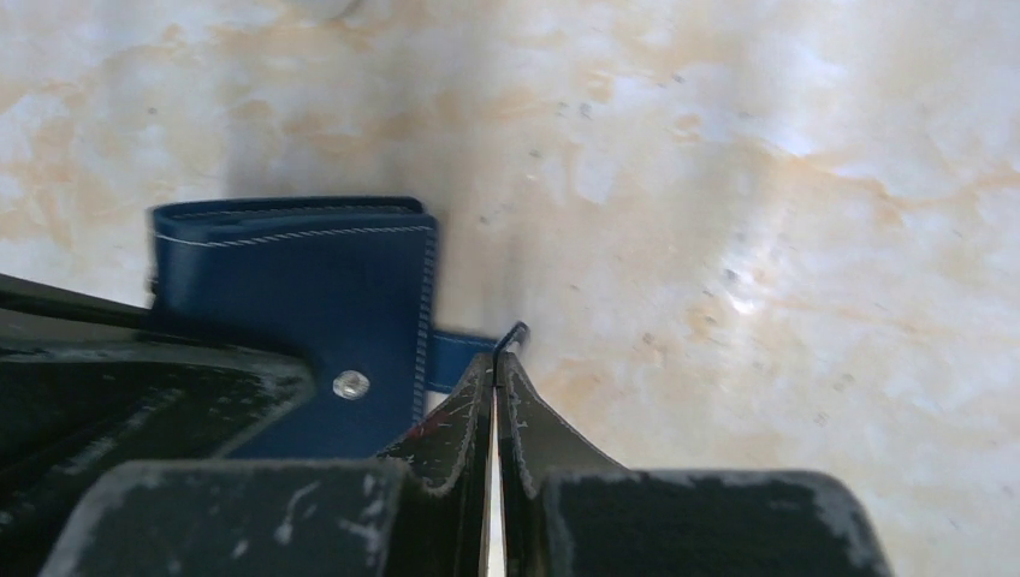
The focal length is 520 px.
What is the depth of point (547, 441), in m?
0.084
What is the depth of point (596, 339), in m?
0.168
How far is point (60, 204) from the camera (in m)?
0.182
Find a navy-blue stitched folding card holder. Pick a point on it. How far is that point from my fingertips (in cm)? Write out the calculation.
Where the fingertips would meet: at (496, 363), depth: about 14.9 cm
Navy-blue stitched folding card holder: at (295, 275), depth: about 13.3 cm
Ahead = object depth - fingertip depth = 13.3 - 14.9 = -1.6 cm
Right of the fingertips: about -5.1 cm
Down from the fingertips: about -2.5 cm
Straight-line distance = sqrt(ahead^2 + right^2 + down^2) = sqrt((-1.6)^2 + (-5.1)^2 + (-2.5)^2) = 5.9 cm
